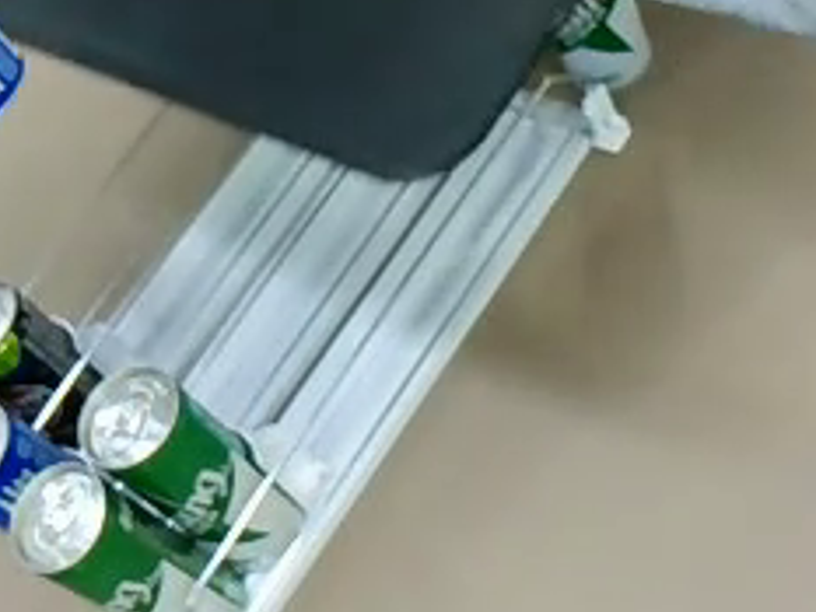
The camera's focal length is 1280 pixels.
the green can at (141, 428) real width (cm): 5.0
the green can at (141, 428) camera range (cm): 54.3
